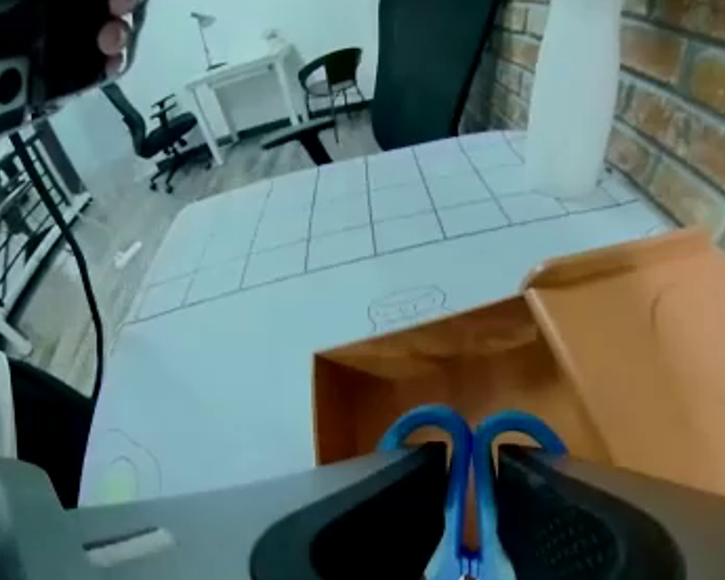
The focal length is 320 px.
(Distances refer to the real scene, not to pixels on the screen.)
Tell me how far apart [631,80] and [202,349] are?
0.51 m

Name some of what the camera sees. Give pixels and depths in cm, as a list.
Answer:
- orange box [419,366]: 19.7 cm

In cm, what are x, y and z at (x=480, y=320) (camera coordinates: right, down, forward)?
(6.6, 1.8, 17.1)

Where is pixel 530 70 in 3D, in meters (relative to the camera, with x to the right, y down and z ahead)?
(0.263, -0.391, 0.431)

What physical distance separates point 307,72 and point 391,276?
8.097ft

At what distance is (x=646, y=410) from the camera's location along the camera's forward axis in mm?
98

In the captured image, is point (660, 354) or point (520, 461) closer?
point (520, 461)

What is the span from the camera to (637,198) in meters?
0.26

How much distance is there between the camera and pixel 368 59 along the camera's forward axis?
8.336 ft

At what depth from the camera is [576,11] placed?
0.570 ft

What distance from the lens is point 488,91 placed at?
0.65m

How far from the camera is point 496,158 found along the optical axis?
0.37m

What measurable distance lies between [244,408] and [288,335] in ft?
0.22

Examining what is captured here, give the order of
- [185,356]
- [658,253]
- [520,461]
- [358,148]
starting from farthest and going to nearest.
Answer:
1. [358,148]
2. [185,356]
3. [658,253]
4. [520,461]

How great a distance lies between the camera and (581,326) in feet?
0.42

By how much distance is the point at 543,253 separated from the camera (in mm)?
249

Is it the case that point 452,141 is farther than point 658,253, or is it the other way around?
point 452,141

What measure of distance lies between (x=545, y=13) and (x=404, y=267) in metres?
0.47
